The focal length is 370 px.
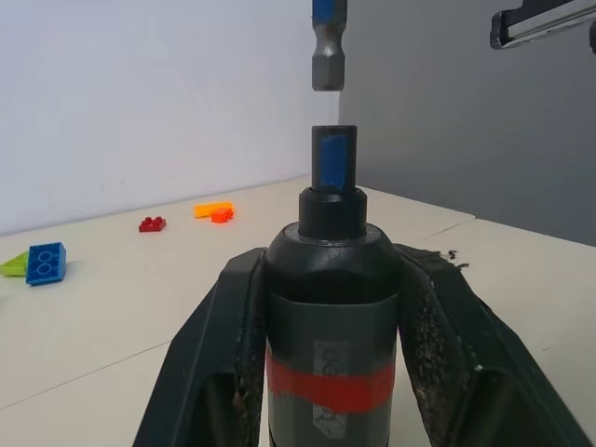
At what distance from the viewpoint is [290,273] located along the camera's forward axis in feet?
0.268

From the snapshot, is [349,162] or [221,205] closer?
[349,162]

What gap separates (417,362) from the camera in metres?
0.077

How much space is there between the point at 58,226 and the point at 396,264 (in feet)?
2.069

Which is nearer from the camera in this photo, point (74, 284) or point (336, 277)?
point (336, 277)

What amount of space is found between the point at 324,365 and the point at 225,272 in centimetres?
3.1

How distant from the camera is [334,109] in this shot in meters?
0.883

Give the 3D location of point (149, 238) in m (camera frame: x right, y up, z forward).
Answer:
(-0.213, -0.018, 0.521)

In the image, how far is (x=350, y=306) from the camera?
0.260 ft

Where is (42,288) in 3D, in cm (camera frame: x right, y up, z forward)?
(-27.5, -6.6, 38.8)

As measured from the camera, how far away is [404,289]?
8.4 cm

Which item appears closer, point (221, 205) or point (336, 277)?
point (336, 277)

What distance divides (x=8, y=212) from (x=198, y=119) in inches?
13.32

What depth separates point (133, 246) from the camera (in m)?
0.495

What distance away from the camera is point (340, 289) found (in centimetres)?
7.9

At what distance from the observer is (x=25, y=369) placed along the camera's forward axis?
0.274 metres

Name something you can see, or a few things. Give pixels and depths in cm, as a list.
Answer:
- screwdriver [332,308]: 7.9 cm
